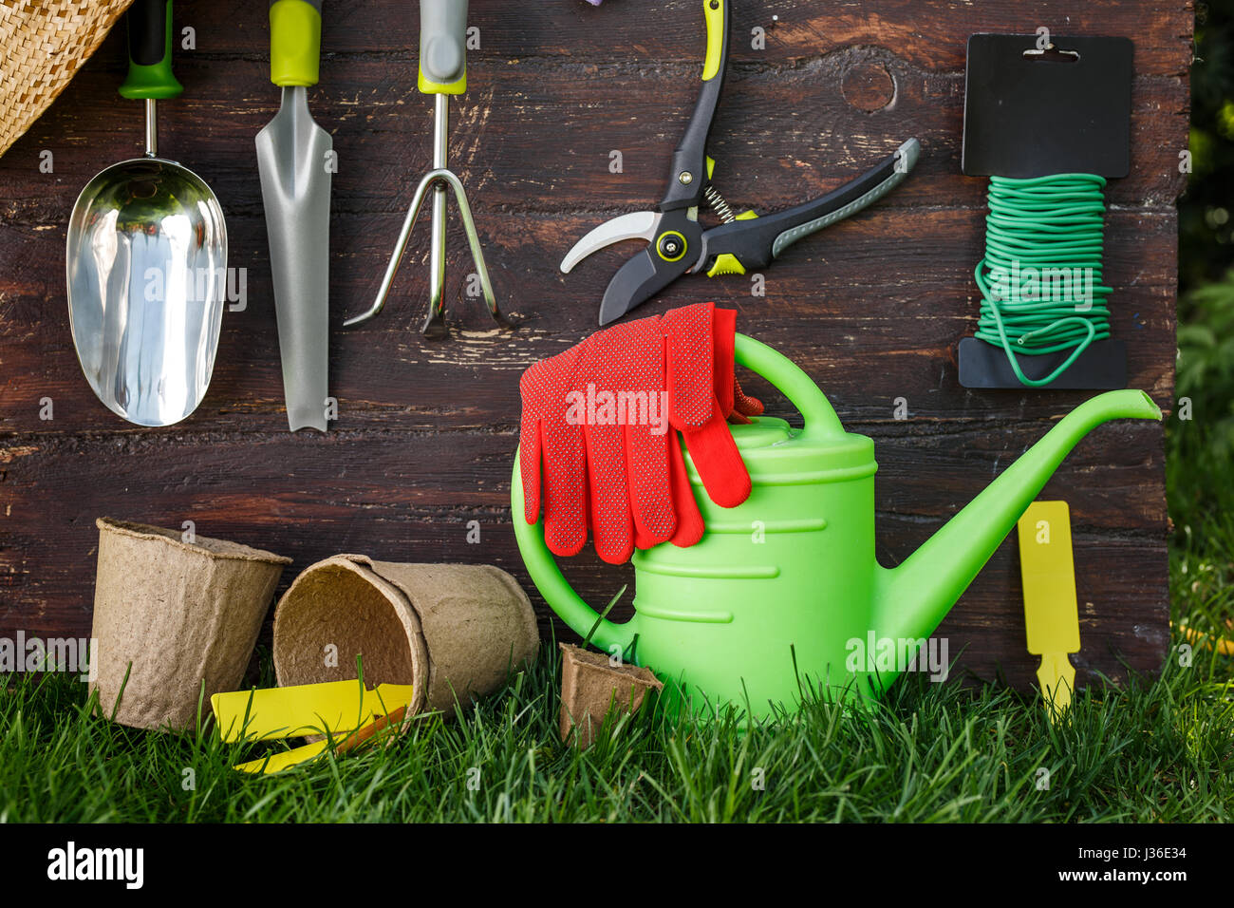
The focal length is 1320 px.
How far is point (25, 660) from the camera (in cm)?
87.4
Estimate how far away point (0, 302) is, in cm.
86.5
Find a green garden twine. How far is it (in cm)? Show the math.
Location: (1044, 270)
Opposite edges: (1037, 386), (1052, 176)
Size in pixels = sqrt((1052 - 1037)**2 + (386 - 176)**2) = 211 px
Real size ~ 13.4 cm
Depth = focal length * real size / size in pixels = 1320 * 13.4 / 211 = 83.8 cm
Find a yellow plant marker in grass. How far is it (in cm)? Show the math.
Location: (1049, 598)
Opposite edges: (1041, 501), (1056, 717)
Size in pixels = sqrt((1056 - 1041)**2 + (717 - 501)**2) = 217 px
Real size ~ 14.1 cm
Depth = focal length * real size / size in pixels = 1320 * 14.1 / 217 = 85.8 cm
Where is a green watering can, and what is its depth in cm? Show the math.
Location: (802, 562)
Opposite edges: (575, 632), (1158, 414)
Size in pixels = sqrt((1158 - 575)**2 + (632 - 414)**2) = 622 px
Real size ~ 34.9 cm
Depth = focal length * real size / size in pixels = 1320 * 34.9 / 622 = 74.1 cm
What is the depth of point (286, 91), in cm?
84.0
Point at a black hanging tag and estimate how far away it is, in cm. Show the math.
Location: (1045, 141)
Opposite edges: (1045, 386), (1050, 37)
Size in pixels = sqrt((1050 - 1045)**2 + (386 - 37)**2) = 349 px
Real size ~ 22.2 cm
Depth = focal length * real size / size in pixels = 1320 * 22.2 / 349 = 84.0 cm
